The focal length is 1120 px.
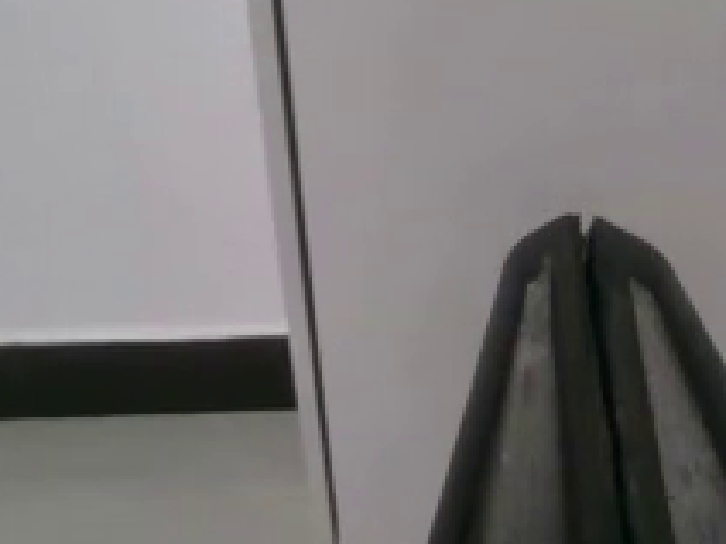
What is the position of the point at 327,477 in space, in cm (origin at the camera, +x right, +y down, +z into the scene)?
(-1.6, 10.0, 55.0)

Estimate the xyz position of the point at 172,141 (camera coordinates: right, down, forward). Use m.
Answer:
(-0.121, -0.084, 0.755)

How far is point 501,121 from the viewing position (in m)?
0.432

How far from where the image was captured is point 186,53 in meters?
0.719

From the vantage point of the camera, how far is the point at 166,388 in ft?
2.851

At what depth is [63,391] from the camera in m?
0.870

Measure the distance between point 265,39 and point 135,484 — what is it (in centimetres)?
51.4

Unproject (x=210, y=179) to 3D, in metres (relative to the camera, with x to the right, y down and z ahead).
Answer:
(-0.100, -0.062, 0.773)

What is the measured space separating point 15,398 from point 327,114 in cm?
53.2

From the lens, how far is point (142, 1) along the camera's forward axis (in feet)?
2.293

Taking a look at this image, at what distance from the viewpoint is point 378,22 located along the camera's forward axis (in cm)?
40.6

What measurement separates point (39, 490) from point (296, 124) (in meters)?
0.511

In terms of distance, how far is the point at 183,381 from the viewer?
0.865 m

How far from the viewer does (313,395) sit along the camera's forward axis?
0.514 meters

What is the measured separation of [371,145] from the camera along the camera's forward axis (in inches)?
17.19
